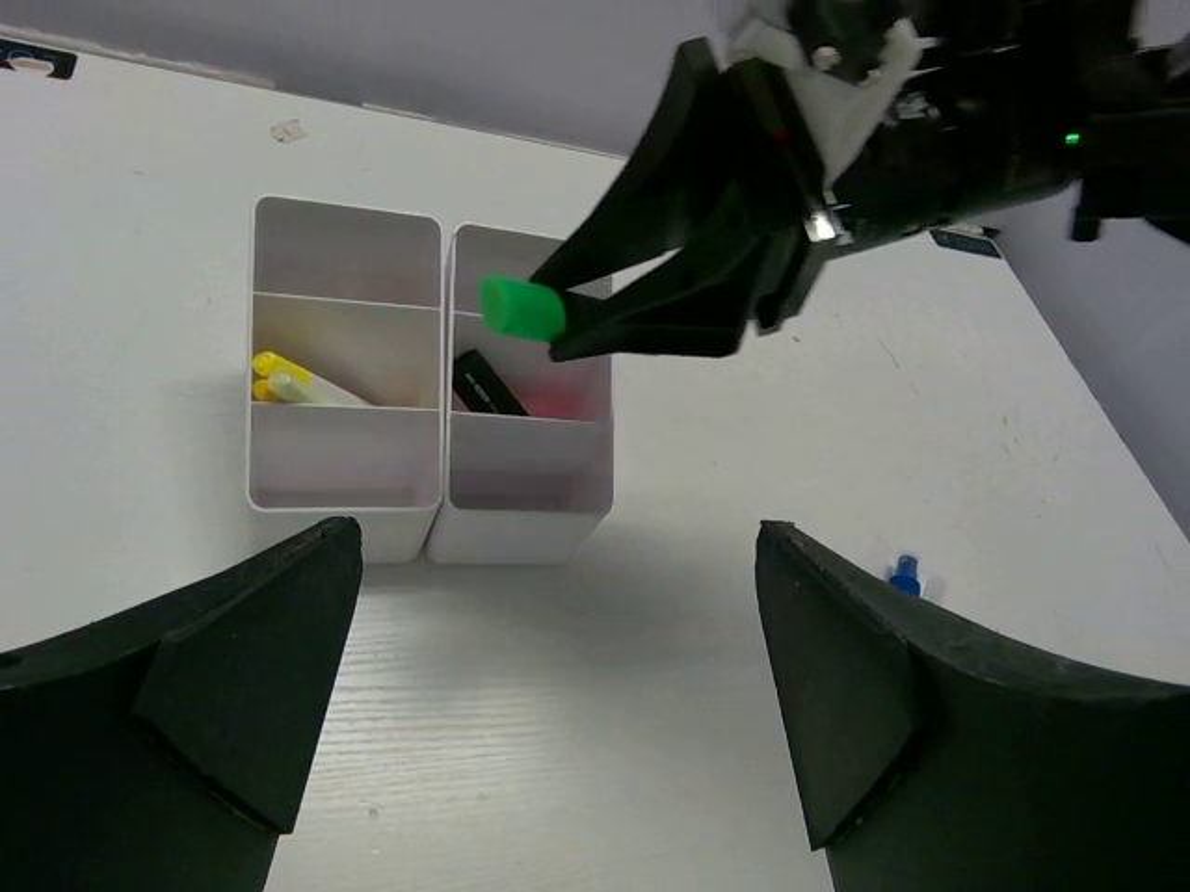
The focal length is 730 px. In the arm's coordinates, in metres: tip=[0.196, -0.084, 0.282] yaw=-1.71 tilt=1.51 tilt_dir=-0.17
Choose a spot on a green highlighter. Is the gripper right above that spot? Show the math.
Green highlighter: pixel (517, 307)
Spot straight below the gripper: (374, 790)
Offset right in the image ≈ 0.006 m
Offset up in the image ≈ 0.140 m
Image right, in the arm's axes = (cos(yaw), sin(yaw)) = (cos(-1.71), sin(-1.71)) = (-0.139, -0.990)
Image up, in the arm's axes = (-sin(yaw), cos(yaw)) = (0.990, -0.139)
Move = offset right × image right + offset up × image up = 0.006 × (-0.139, -0.990) + 0.140 × (0.990, -0.139) = (0.138, -0.025) m
New position = tip + move = (0.196, -0.084) + (0.138, -0.025) = (0.334, -0.109) m
Distance to move = √(0.138² + (-0.025)²) = 0.140 m
Lined up (within 0.02 m)? 0.140 ≥ 0.02, so no
